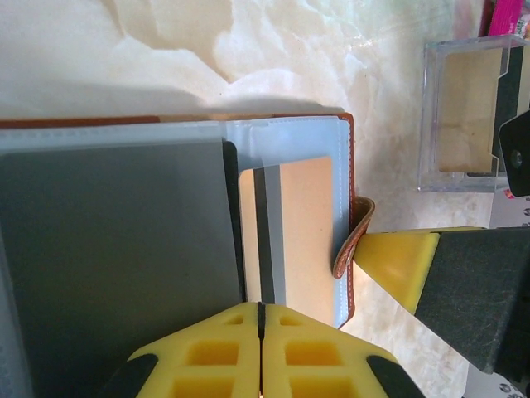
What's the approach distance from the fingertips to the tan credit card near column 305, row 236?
4 centimeters
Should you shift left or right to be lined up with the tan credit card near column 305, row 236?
Right
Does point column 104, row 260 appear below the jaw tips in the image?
No
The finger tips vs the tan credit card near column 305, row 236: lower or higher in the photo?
Lower
